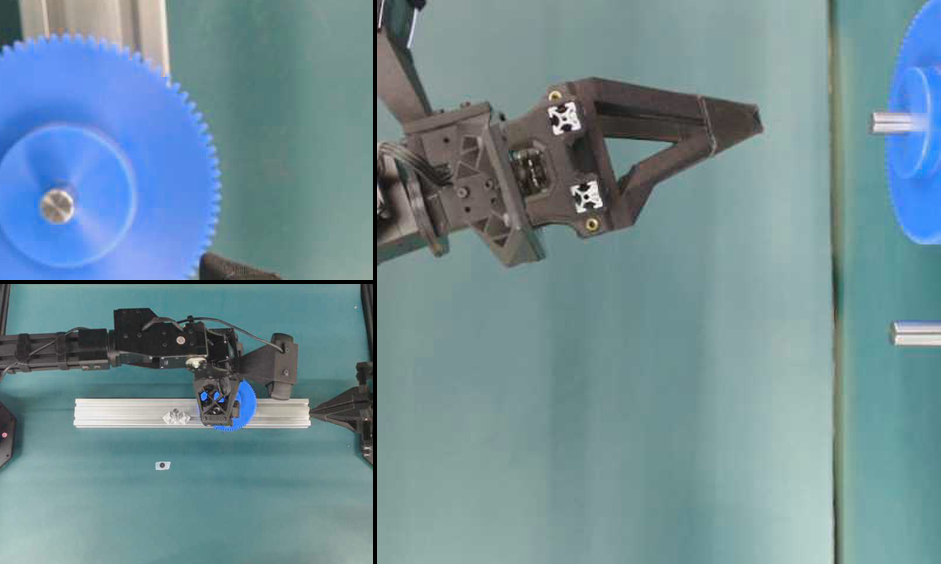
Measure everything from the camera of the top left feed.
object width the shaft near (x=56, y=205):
1.2cm
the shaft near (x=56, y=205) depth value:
23.7cm
